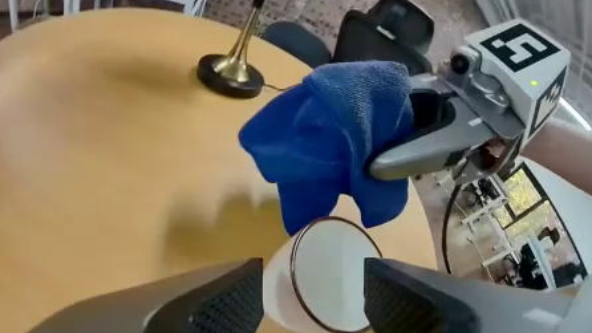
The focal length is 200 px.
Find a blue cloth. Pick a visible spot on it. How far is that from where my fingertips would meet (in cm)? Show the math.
Where the fingertips would meet: pixel (325, 257), depth ≈ 11.0 cm
Blue cloth: pixel (312, 139), depth ≈ 14.4 cm
Forward = object depth - fingertip depth = 14.4 - 11.0 = 3.4 cm
Right of the fingertips ≈ -0.7 cm
Down from the fingertips ≈ -7.2 cm
Straight-line distance = sqrt(forward^2 + right^2 + down^2) = sqrt(3.4^2 + (-0.7)^2 + (-7.2)^2) = 8.0 cm
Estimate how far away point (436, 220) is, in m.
2.301
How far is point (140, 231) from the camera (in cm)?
14.4
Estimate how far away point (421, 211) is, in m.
0.428
